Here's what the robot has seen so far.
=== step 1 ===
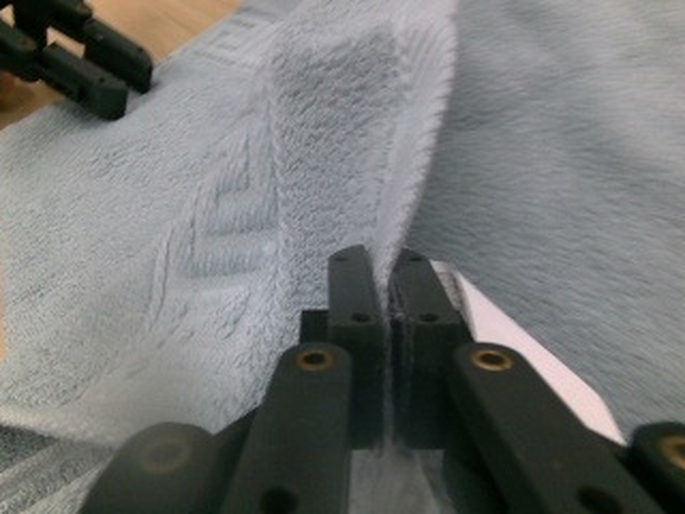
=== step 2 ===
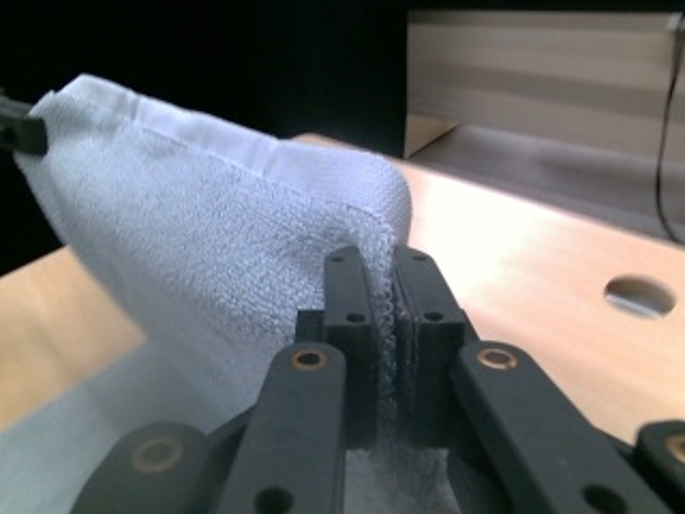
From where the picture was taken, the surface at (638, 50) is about 121.5 cm away.
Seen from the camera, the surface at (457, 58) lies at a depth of 156.0 cm.
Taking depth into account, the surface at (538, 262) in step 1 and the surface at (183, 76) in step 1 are 21.1 cm apart.
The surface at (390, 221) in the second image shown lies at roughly 13.4 cm from the camera.
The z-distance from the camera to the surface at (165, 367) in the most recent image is 40.0 cm.
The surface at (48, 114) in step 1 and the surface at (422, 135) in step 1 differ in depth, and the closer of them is the surface at (422, 135) in step 1.
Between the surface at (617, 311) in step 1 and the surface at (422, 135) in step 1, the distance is 7.0 cm.
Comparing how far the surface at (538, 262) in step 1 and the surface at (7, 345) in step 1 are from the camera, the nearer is the surface at (538, 262) in step 1.
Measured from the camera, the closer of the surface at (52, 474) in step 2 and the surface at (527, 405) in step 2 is the surface at (527, 405) in step 2.
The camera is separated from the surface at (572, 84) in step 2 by 136.8 cm.
